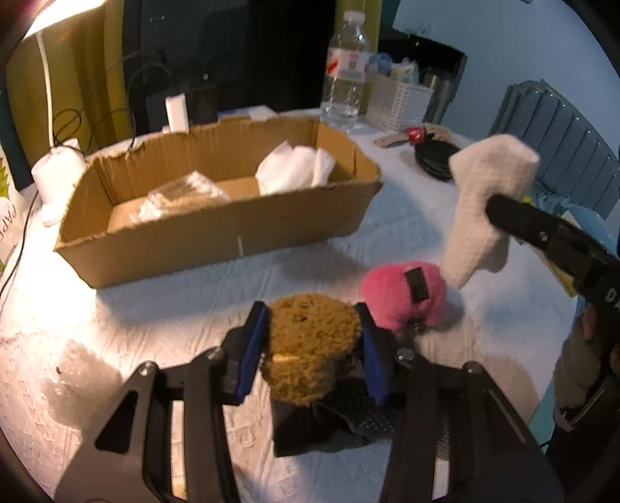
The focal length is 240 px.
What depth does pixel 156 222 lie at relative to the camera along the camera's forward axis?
11.8 cm

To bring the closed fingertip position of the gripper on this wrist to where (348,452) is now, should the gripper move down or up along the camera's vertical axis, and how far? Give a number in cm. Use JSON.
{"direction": "down", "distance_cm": 9.2}

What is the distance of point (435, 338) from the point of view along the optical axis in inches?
6.44

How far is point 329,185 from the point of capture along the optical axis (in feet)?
0.50

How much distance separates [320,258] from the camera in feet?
0.66

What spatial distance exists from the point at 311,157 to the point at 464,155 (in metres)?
0.12

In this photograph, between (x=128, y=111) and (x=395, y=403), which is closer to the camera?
(x=395, y=403)

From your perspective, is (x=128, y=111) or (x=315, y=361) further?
(x=128, y=111)

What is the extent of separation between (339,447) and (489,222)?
0.517 ft

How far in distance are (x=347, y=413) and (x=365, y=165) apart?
0.18 meters

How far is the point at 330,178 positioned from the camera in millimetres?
246

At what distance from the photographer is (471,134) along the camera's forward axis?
4.887 ft

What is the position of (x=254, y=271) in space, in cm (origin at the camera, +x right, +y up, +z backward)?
(-4.3, -1.7, -18.6)

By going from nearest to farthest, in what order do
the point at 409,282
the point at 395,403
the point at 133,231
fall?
the point at 395,403, the point at 133,231, the point at 409,282

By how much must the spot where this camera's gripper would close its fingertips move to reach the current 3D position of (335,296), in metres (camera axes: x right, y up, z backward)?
(0.021, -0.001, -0.050)

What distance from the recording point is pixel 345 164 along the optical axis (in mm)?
219

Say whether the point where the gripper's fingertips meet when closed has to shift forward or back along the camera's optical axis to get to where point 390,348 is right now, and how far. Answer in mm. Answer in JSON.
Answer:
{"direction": "back", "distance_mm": 49}

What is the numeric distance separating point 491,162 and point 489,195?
0.74 inches

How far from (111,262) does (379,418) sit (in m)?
0.20

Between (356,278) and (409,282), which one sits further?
(356,278)

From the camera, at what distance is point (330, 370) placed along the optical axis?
0.08m

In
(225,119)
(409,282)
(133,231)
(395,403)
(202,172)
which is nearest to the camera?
(395,403)

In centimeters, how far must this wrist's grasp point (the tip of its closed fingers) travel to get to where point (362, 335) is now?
4.1

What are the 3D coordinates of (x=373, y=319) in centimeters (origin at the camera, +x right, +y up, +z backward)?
(2.9, -3.1, -10.1)

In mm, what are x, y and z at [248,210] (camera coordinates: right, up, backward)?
(-37, 25, -143)

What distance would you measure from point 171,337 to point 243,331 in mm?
89

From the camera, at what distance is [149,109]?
1.656 ft
